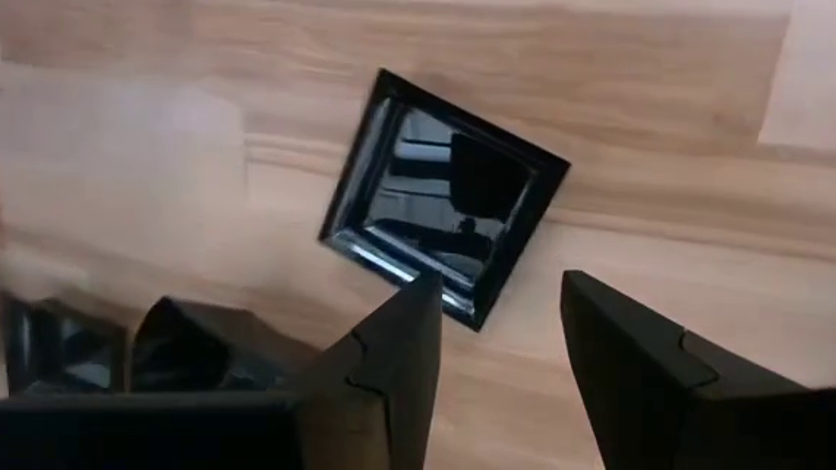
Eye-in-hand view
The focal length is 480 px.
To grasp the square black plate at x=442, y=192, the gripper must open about 6.5 centimetres.
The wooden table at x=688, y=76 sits 13.5 centimetres from the camera.
